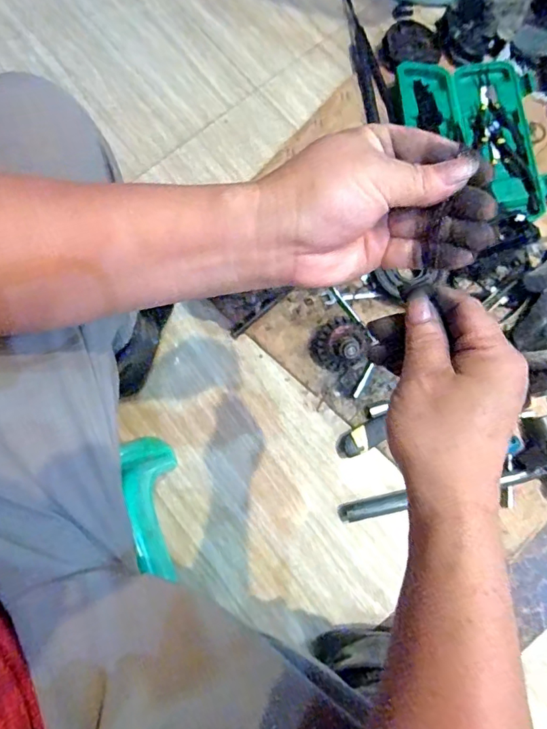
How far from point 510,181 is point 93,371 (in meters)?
0.736

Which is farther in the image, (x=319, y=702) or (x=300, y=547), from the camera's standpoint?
(x=300, y=547)

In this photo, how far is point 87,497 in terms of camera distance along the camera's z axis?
416mm

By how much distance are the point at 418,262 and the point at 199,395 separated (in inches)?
21.26

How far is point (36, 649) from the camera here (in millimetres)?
328

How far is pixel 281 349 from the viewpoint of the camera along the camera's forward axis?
78.8 cm

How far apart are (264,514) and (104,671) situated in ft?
1.333

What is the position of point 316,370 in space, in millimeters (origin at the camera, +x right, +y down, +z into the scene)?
(68, 9, 775)

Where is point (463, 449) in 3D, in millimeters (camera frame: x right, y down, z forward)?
(94, 42, 243)

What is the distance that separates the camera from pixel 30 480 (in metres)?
0.393

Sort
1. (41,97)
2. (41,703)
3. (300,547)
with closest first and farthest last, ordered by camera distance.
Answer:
(41,703) < (41,97) < (300,547)

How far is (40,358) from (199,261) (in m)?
0.173

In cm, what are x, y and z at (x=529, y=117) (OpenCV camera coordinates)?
(43.8, -42.2, 84.0)

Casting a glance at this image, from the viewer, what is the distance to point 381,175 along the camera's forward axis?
0.252 metres

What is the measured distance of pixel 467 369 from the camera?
0.256 m

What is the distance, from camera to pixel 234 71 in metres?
0.906

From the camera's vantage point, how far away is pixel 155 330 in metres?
0.746

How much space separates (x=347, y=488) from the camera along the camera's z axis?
751 mm

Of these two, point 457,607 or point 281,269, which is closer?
point 457,607

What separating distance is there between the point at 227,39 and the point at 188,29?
0.253ft

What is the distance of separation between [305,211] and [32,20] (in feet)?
3.368

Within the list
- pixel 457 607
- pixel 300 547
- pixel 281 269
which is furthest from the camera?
pixel 300 547

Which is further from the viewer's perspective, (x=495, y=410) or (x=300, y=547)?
(x=300, y=547)
